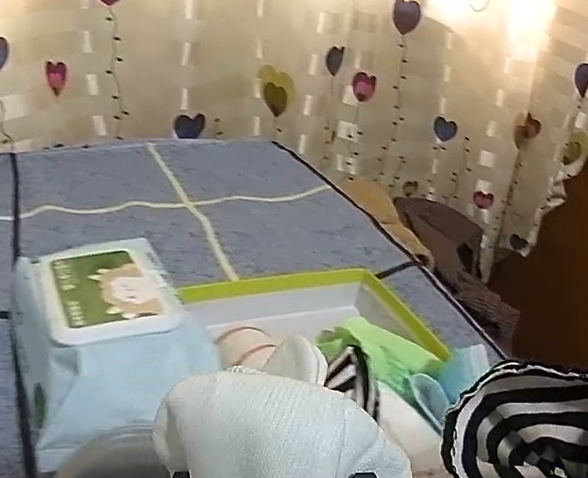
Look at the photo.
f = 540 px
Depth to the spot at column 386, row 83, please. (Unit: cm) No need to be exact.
Close to 88 centimetres.
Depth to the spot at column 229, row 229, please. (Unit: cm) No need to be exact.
Close to 49 centimetres.
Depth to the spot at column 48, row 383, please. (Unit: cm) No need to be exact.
Close to 23 centimetres.
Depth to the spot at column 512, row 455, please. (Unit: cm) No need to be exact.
Close to 15 centimetres.
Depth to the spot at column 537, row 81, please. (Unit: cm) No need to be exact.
Close to 89 centimetres.
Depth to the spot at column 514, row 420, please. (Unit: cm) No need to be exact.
Close to 16 centimetres.
